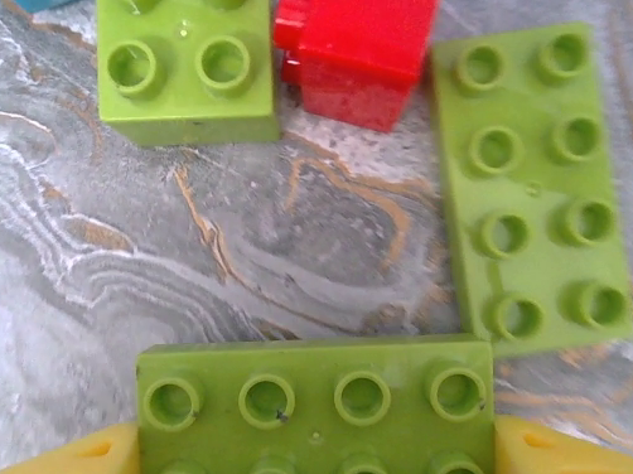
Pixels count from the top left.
Q1. Looking at a see-through print of this image from behind, is the lime green brick at (x=540, y=269) to the right or left of the lime green lego at (x=184, y=54)?
a) left b) right
A1. a

Q2. Should someone behind the camera, looking the same way, grab the lime green lego at (x=184, y=54) with their right or left hand if they want to reach across their body?
a) left b) right
A2. b

